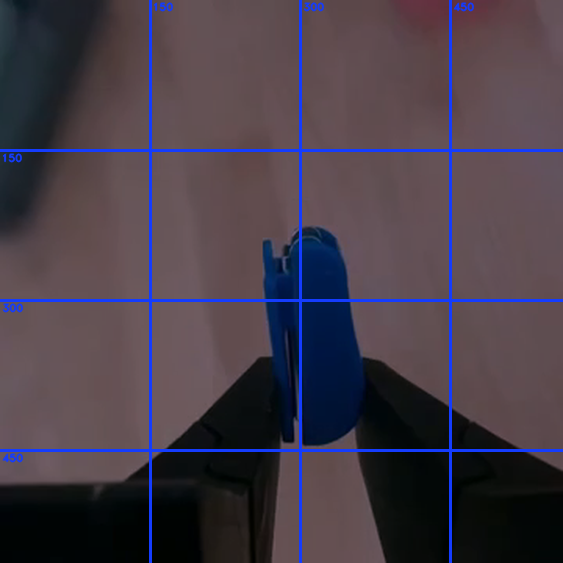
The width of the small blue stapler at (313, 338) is 1.5 centimeters.
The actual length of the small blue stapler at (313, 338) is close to 3.9 centimeters.
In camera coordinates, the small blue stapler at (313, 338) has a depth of 8.5 centimeters.
